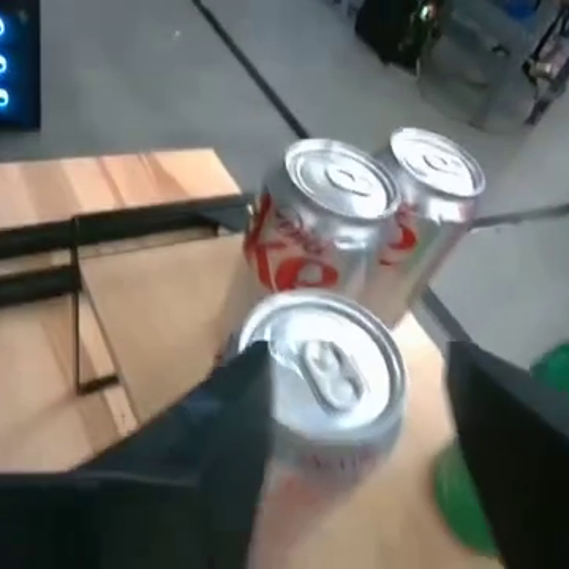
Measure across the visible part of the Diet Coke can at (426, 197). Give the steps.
Physical size ≈ 9.5 cm
Endpoints: (414, 300), (435, 134)
Size in the image = √((435 − 414)² + (300 − 134)²) = 167 px
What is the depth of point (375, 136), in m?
2.509
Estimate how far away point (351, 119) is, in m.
2.543
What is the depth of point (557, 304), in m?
2.095
